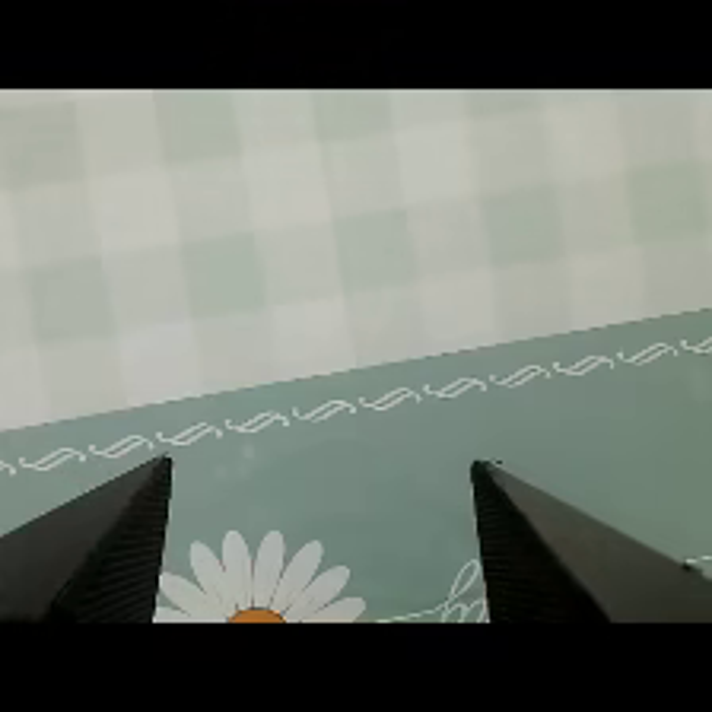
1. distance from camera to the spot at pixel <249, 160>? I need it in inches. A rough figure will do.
About 15 in
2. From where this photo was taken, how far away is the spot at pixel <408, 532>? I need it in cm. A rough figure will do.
About 40 cm
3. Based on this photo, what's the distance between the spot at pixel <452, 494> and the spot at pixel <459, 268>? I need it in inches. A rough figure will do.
About 5 in
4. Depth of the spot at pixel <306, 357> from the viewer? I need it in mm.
About 393 mm
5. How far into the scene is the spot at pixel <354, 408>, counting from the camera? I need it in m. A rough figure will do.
About 0.40 m
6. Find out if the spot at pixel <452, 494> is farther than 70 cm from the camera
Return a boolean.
False
